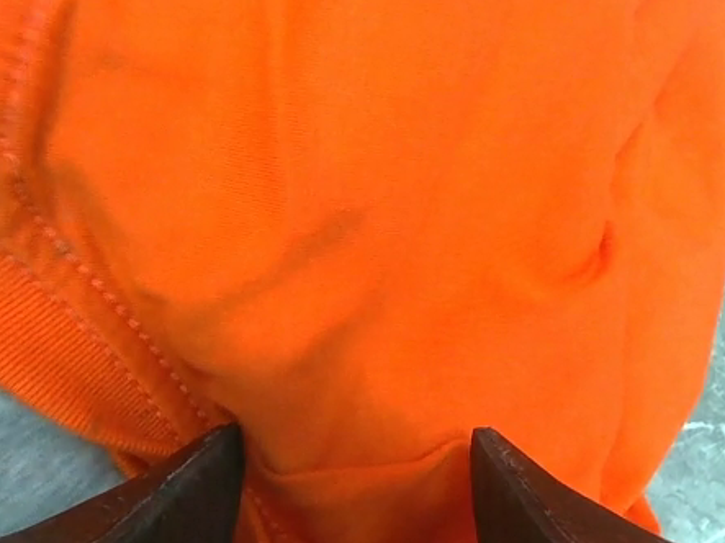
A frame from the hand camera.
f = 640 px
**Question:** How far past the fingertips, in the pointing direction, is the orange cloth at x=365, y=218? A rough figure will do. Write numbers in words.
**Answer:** two centimetres

